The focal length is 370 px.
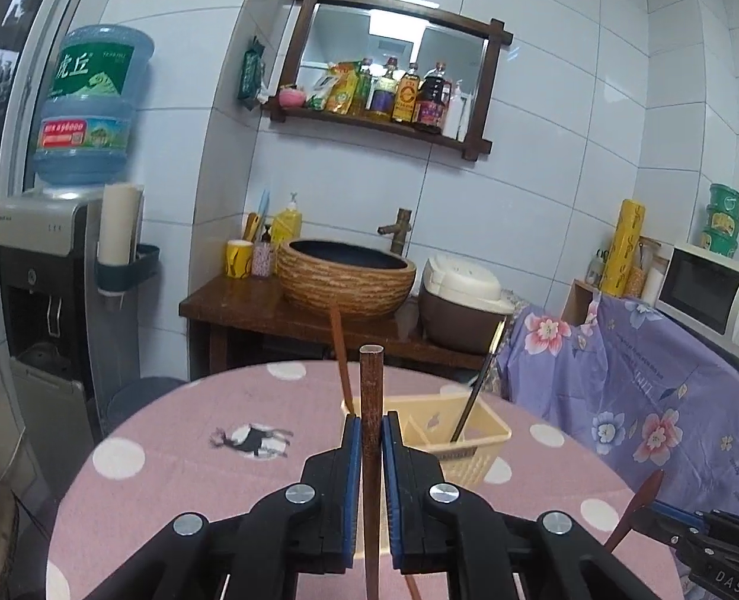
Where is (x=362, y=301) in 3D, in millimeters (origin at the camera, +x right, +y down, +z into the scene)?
(-16, 3, 877)

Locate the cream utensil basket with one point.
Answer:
(475,438)

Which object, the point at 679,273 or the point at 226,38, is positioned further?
the point at 679,273

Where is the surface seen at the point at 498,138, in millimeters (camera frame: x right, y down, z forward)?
(455, -583, 1152)

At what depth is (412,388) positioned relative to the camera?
0.65 m

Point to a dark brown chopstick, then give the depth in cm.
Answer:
(371, 390), 11.1 cm

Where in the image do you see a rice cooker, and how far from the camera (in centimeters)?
(463, 301), 80.4 centimeters

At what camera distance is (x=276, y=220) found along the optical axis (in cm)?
115.2

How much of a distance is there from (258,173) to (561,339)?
3.550ft

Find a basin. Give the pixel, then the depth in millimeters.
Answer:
(345, 278), 842 millimeters

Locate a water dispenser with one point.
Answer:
(51, 289)

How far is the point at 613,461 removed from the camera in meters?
0.78

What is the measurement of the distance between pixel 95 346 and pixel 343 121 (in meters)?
0.97

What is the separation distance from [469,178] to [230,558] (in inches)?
50.97

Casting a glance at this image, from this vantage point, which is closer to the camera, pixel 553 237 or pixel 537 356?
pixel 537 356

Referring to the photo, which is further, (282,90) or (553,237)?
(553,237)

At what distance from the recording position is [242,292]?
0.97m

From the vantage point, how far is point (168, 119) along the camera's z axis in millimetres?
736

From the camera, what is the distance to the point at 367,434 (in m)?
0.11

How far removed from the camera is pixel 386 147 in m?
1.16

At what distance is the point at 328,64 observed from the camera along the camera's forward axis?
1.05m

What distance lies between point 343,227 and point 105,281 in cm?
79.7
